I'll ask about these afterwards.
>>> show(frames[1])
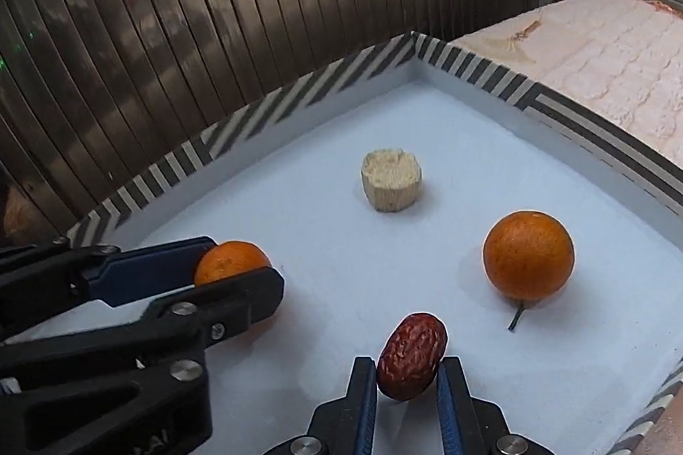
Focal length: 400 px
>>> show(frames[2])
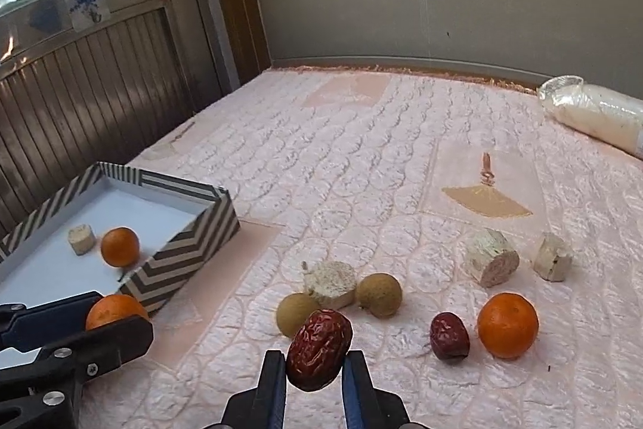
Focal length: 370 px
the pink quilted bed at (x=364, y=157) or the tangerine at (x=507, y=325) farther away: The pink quilted bed
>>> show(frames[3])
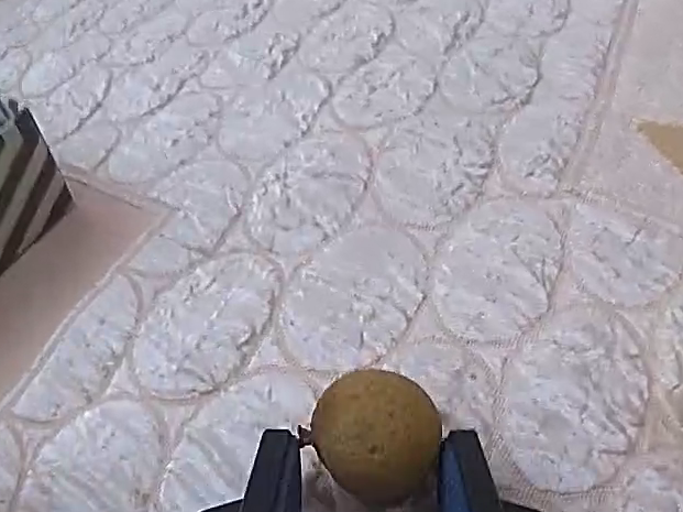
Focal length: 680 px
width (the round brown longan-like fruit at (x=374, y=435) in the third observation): 2.5 cm
